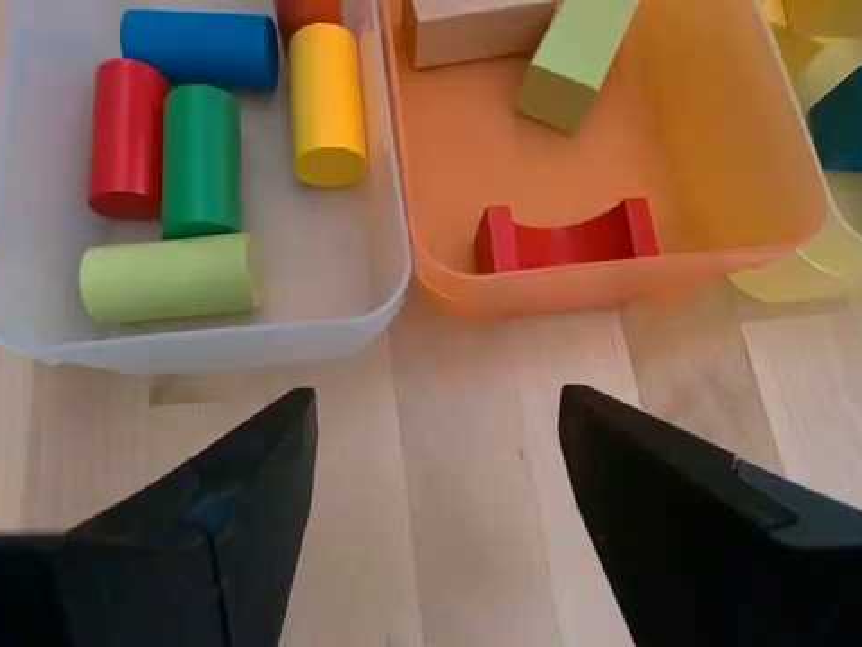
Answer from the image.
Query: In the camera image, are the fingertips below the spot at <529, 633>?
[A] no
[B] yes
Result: [A] no
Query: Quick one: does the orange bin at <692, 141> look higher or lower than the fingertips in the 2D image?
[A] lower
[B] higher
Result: [B] higher
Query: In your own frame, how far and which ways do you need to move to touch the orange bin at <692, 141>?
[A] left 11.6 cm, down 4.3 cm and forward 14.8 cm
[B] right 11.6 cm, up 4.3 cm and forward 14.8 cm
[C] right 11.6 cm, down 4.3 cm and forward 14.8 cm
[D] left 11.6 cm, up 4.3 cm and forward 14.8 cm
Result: [B] right 11.6 cm, up 4.3 cm and forward 14.8 cm
